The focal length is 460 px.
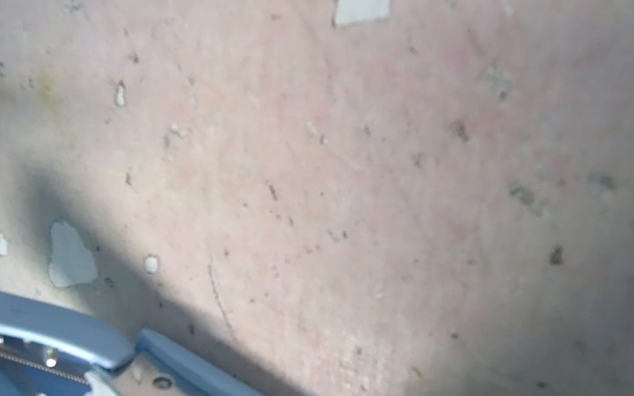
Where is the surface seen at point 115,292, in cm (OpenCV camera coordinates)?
(-5.2, 2.3, 11.8)

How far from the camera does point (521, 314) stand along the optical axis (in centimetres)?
7.0

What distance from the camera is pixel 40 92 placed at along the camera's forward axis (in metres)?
0.120

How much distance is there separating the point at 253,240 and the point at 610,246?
6.3 cm

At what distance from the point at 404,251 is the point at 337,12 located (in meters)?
0.039

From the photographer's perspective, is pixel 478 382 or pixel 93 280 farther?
pixel 93 280

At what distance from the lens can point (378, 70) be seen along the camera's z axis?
7.7cm

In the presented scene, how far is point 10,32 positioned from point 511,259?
12.7 centimetres

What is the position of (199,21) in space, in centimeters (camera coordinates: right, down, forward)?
(-2.2, -3.1, 9.3)

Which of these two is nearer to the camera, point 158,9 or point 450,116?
point 450,116

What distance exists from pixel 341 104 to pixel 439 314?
0.038 meters

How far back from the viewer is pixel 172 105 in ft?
0.328

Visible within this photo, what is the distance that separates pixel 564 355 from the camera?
0.067 m

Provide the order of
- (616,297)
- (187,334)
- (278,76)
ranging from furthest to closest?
(187,334)
(278,76)
(616,297)

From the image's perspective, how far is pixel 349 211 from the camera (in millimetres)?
83

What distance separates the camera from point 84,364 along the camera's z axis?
0.097m

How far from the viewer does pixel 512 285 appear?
2.75 inches
